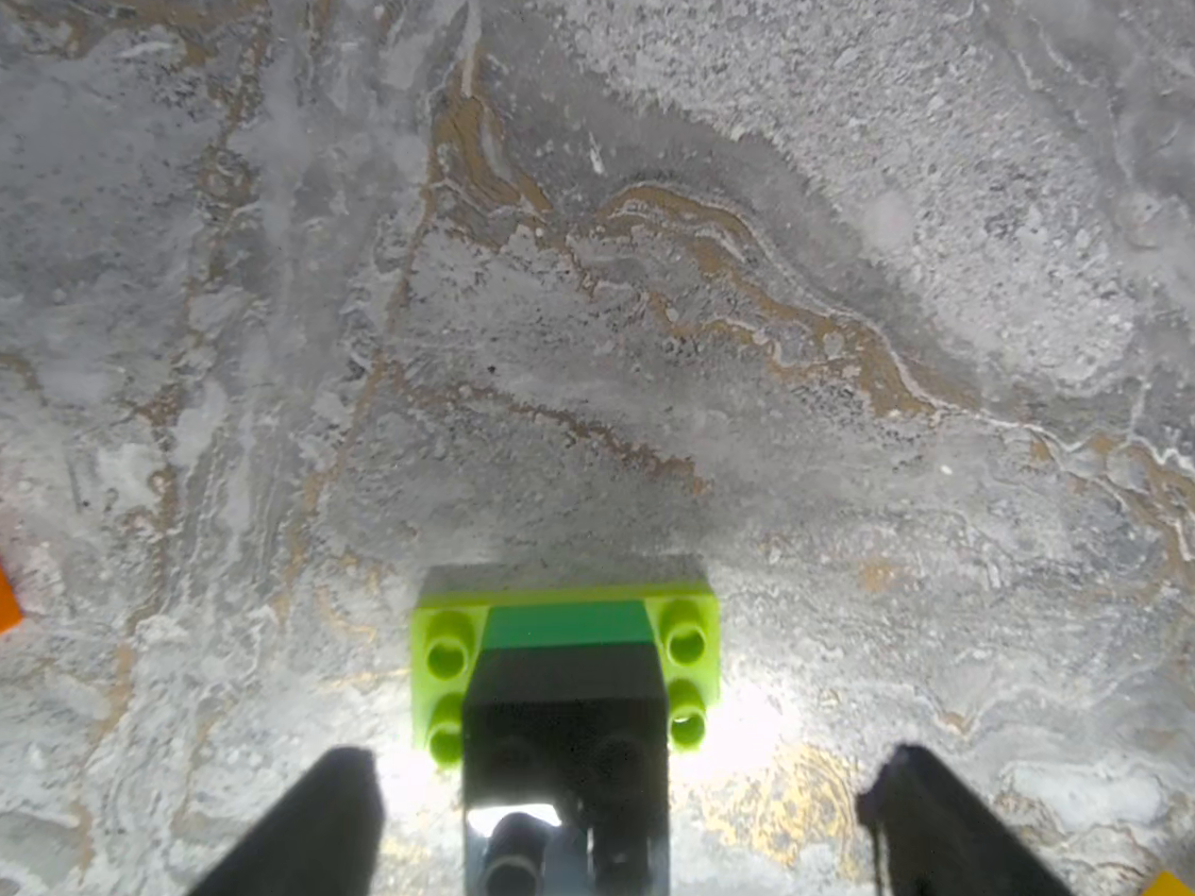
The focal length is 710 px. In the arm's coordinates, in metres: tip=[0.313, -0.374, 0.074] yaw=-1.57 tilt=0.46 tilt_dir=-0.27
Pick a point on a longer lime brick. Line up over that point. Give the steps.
Longer lime brick: pixel (444, 666)
Where the gripper would land: (617, 721)
Gap right in the image ~ -0.030 m
Gap up in the image ~ -0.003 m
Image right, in the arm's axes = (cos(yaw), sin(yaw)) = (cos(-1.57), sin(-1.57)) = (0.001, -1.000)
Image up, in the arm's axes = (-sin(yaw), cos(yaw)) = (1.000, 0.001)
Move = gap right * image right + gap up * image up = -0.030 * (0.001, -1.000) + (-0.003) * (1.000, 0.001) = (-0.003, 0.030) m
Goal = tip + move = (0.313, -0.374) + (-0.003, 0.030) = (0.310, -0.344) m
Distance to move = sqrt((-0.003)**2 + 0.030**2) = 0.030 m
Lined up already (within 0.02 m)? 0.030 >= 0.02, so no
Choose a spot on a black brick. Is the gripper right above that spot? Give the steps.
Black brick: pixel (566, 743)
Where the gripper would land: (617, 721)
Gap right in the image ~ -0.008 m
Gap up in the image ~ -0.003 m
Image right, in the arm's axes = (cos(yaw), sin(yaw)) = (cos(-1.57), sin(-1.57)) = (0.001, -1.000)
Image up, in the arm's axes = (-sin(yaw), cos(yaw)) = (1.000, 0.001)
Move = gap right * image right + gap up * image up = -0.008 * (0.001, -1.000) + (-0.003) * (1.000, 0.001) = (-0.003, 0.008) m
Goal = tip + move = (0.313, -0.374) + (-0.003, 0.008) = (0.310, -0.366) m
Distance to move = sqrt((-0.003)**2 + 0.008**2) = 0.009 m
Lined up (within 0.02 m)? 0.009 < 0.02, so yes
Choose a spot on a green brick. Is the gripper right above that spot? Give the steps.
Green brick: pixel (566, 628)
Where the gripper would land: (617, 721)
Gap right in the image ~ -0.007 m
Gap up in the image ~ 0.005 m
Image right, in the arm's axes = (cos(yaw), sin(yaw)) = (cos(-1.57), sin(-1.57)) = (0.001, -1.000)
Image up, in the arm's axes = (-sin(yaw), cos(yaw)) = (1.000, 0.001)
Move = gap right * image right + gap up * image up = -0.007 * (0.001, -1.000) + 0.005 * (1.000, 0.001) = (0.005, 0.007) m
Goal = tip + move = (0.313, -0.374) + (0.005, 0.007) = (0.318, -0.367) m
Distance to move = sqrt(0.005**2 + 0.007**2) = 0.009 m
Lined up (within 0.02 m)? 0.009 < 0.02, so yes
